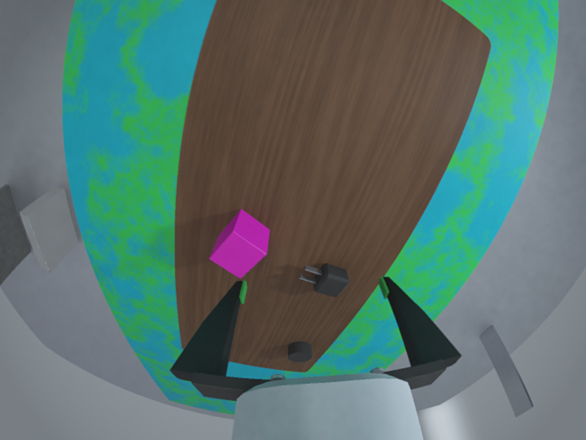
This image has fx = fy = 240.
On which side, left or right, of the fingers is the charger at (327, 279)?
right

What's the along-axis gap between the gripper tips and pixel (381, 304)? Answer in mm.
88 mm

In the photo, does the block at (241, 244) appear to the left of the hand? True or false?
true

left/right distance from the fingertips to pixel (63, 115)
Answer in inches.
9.9 in to the left

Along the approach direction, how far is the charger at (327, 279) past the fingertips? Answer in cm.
6.4 cm

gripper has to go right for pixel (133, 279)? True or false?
false

